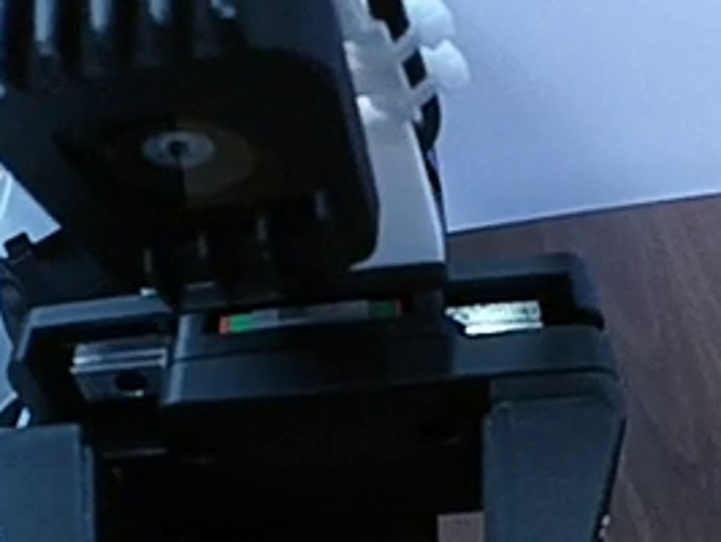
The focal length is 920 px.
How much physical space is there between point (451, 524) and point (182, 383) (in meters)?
0.322

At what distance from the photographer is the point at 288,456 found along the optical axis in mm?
147

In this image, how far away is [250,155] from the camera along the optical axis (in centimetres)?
9.8

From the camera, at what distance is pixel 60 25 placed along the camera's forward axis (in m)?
0.077

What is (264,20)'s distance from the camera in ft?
0.256

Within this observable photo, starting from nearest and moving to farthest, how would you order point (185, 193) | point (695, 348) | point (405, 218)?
point (185, 193) → point (405, 218) → point (695, 348)

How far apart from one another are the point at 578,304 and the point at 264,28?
3.29 inches

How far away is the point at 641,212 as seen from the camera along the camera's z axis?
637mm

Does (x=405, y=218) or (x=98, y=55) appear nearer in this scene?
(x=98, y=55)

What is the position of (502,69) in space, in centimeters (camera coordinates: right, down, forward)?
(10.2, -14.5, 64.7)

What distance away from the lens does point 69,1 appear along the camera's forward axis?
78 mm

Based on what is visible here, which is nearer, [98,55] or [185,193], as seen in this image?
[98,55]

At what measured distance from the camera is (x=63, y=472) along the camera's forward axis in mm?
131

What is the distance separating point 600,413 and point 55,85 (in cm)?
8.6

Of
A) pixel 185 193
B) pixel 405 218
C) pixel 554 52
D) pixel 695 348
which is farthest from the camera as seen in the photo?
pixel 554 52

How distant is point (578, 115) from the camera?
2.181 feet

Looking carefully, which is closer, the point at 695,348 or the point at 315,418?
the point at 315,418

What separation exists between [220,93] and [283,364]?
0.210 ft

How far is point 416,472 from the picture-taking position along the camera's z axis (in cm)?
15.4

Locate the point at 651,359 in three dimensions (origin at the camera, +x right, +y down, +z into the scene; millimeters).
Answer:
(166, 47, 505)

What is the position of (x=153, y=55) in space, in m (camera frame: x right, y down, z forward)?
(-0.017, -0.019, 0.076)

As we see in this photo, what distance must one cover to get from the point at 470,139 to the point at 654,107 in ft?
0.464

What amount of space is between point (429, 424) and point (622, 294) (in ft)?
1.470
